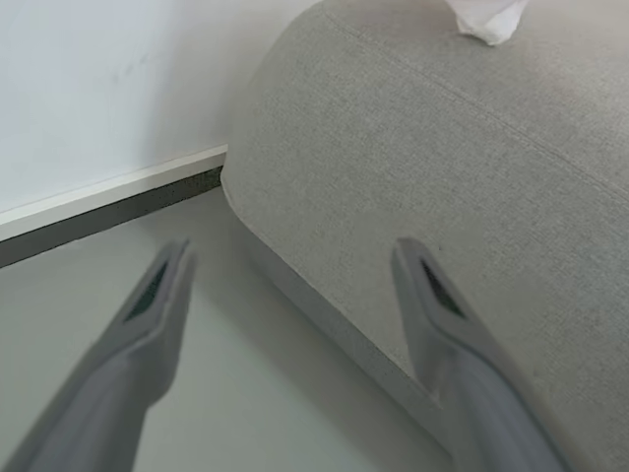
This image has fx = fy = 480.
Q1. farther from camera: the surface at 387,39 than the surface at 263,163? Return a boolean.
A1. False

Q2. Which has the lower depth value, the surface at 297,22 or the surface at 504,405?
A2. The surface at 504,405

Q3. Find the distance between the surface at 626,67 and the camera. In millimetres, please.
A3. 412 mm

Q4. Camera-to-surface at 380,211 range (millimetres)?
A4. 389 mm

